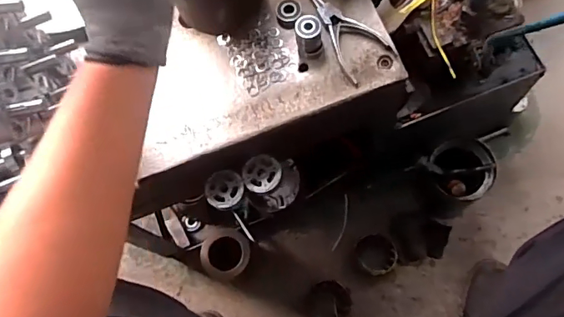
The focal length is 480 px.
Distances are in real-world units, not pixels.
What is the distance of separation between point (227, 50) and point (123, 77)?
0.939 ft

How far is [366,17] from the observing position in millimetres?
638

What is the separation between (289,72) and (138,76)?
278 millimetres

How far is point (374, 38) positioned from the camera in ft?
2.008

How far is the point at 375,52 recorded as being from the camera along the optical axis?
0.612 metres

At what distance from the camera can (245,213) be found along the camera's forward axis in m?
0.976

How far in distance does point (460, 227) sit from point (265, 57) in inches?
22.35

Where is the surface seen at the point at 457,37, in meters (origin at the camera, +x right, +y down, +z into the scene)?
(0.261, -0.180, 0.704)

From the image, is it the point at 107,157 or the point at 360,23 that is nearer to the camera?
the point at 107,157

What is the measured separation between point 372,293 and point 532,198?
1.286 ft

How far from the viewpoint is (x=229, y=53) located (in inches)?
24.90

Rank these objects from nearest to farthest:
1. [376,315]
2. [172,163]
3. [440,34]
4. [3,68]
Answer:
[3,68], [172,163], [440,34], [376,315]

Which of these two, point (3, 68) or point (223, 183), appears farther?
point (223, 183)

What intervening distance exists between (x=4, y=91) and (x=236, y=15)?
287mm

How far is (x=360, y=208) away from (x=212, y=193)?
0.432m

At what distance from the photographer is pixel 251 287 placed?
38.09 inches

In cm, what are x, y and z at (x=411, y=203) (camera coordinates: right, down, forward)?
(26.8, 9.4, 97.3)

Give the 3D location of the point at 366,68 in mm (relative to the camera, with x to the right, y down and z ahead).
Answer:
(108, -114, 609)

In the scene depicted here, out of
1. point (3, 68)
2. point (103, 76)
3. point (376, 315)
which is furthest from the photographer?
point (376, 315)

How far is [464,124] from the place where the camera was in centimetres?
97.0

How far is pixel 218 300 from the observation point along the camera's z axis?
971mm

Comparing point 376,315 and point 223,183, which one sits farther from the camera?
point 376,315

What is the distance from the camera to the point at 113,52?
1.153 feet
